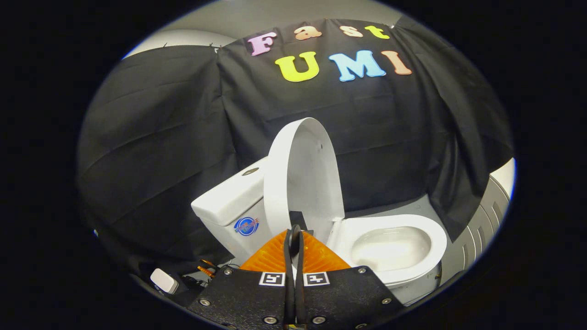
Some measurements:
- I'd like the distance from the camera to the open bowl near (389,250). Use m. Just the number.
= 0.415
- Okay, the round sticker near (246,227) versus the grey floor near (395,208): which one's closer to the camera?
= round sticker
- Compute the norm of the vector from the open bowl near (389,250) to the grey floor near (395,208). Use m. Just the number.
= 0.631
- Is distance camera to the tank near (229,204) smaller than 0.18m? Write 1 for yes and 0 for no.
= 0
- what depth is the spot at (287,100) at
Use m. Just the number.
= 0.946
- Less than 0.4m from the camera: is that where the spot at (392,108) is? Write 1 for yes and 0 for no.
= 0
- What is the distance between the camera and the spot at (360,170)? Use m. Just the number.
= 0.998
